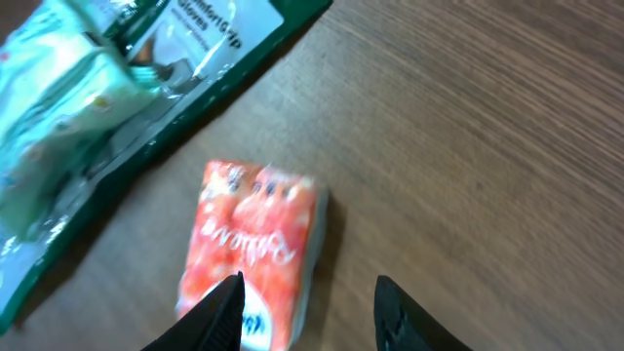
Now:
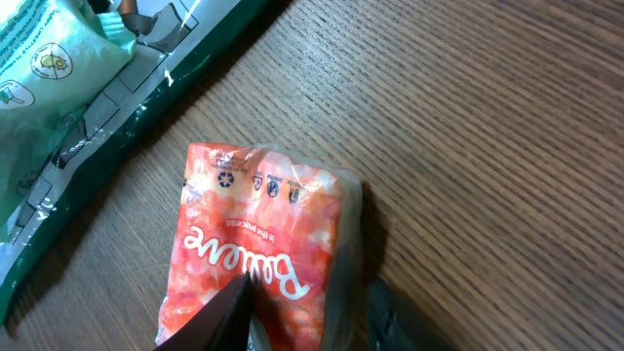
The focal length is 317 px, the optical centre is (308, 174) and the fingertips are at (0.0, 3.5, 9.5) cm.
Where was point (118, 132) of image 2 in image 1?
[138, 152]
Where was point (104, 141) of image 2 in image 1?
[126, 160]
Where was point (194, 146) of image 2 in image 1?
[212, 163]
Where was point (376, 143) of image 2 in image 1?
[334, 164]
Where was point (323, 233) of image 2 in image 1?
[304, 217]
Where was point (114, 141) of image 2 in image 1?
[133, 160]
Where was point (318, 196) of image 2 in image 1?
[302, 193]
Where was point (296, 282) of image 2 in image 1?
[285, 251]
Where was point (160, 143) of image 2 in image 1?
[168, 162]
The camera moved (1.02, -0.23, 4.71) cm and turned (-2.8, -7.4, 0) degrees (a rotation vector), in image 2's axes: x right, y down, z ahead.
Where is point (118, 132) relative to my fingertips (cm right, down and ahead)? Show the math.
Same point in image 1: (138, 152)
Lens distortion: small
Without the rotation = (138, 152) rotated by (2.8, 7.4, 0) degrees = (187, 138)
Shift in x = 187 - 118 = 69 px
Pixels from centre = 187 - 308 = -121 px
Depth = (focal length · move right - pixels from centre · move ahead) / shift = (317 · 1.02 - (-121) · 4.71) / 69 = (323.34 - (-569.91)) / 69 = 893.25 / 69 = 12.9 cm
Right of the camera = (x - centre x) · depth / focal length = (118 - 308) · 12.9 / 317 = -7.7 cm
Down from the camera = (y - centre y) · depth / focal length = (132 - 174) · 12.9 / 317 = -1.7 cm
Offset = (right, down, depth) - fingertips = (-7.7, -1.7, 12.9) - (0.0, 3.5, 9.5) = (-7.7, -5.2, 3.4) cm
Between the fingers? no
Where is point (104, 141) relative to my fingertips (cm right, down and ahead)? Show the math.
Same point in image 1: (126, 160)
Lens distortion: small
Without the rotation = (126, 160) rotated by (2.8, 7.4, 0) degrees = (176, 146)
Shift in x = 176 - 104 = 72 px
Pixels from centre = 176 - 308 = -132 px
Depth = (focal length · move right - pixels from centre · move ahead) / shift = (317 · 1.02 - (-132) · 4.71) / 72 = (323.34 - (-621.72)) / 72 = 945.06 / 72 = 13.1 cm
Right of the camera = (x - centre x) · depth / focal length = (104 - 308) · 13.1 / 317 = -8.4 cm
Down from the camera = (y - centre y) · depth / focal length = (141 - 174) · 13.1 / 317 = -1.4 cm
Offset = (right, down, depth) - fingertips = (-8.4, -1.4, 13.1) - (0.0, 3.5, 9.5) = (-8.4, -4.9, 3.6) cm
Between the fingers? no
